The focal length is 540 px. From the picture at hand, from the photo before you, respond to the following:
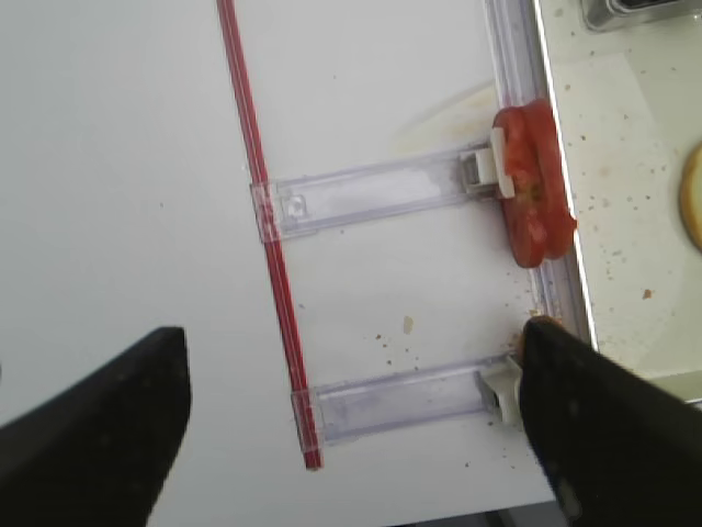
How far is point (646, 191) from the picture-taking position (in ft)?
1.110

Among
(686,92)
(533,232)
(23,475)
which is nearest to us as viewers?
(23,475)

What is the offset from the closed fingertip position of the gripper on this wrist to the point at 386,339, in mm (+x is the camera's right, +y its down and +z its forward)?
(21, 38, 230)

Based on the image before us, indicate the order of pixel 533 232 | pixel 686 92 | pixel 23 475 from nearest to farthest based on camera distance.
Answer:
pixel 23 475 → pixel 533 232 → pixel 686 92

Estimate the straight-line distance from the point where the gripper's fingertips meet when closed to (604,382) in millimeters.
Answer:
52

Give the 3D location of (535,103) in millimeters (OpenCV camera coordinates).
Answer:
(98, -71, 287)

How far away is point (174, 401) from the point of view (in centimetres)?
11.2

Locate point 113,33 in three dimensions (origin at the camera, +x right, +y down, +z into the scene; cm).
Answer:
(-15.2, -13.0, 34.4)

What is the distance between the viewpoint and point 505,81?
338 millimetres

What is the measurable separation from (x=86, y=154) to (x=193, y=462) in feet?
0.701

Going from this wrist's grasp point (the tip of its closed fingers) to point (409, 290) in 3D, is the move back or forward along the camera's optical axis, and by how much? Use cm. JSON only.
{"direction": "forward", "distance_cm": 22.7}

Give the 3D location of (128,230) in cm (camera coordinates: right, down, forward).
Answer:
(-14.5, -0.5, 35.1)

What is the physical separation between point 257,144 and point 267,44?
63mm

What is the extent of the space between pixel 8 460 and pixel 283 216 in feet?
0.931

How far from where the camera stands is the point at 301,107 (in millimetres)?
343

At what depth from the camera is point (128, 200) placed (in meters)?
0.350

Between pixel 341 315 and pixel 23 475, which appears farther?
pixel 341 315

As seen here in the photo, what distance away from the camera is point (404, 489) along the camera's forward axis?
1.168 ft

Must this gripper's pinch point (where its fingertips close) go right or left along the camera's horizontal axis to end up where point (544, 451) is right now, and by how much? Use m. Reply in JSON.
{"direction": "right", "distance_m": 0.037}

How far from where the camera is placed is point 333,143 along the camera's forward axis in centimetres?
34.4

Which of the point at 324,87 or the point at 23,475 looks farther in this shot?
the point at 324,87

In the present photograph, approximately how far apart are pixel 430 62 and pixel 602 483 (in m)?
0.294

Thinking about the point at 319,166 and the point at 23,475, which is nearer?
the point at 23,475

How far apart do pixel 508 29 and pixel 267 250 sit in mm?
206

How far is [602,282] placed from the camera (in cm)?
34.3

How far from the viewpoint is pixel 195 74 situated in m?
0.344

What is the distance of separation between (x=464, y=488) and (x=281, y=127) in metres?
0.263
